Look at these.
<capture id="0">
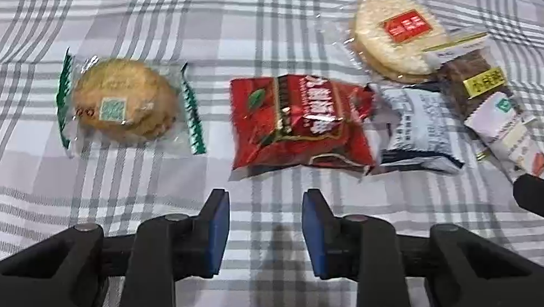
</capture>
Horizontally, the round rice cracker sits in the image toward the right.
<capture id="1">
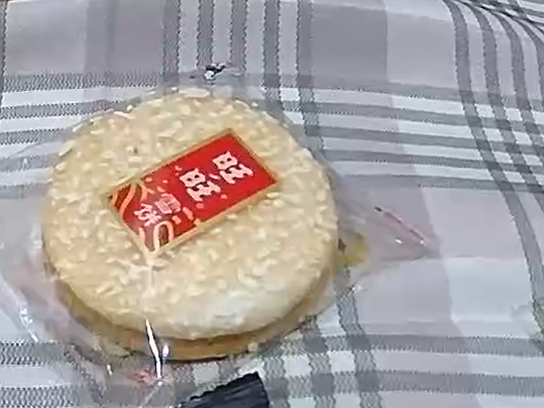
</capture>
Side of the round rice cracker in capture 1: left.
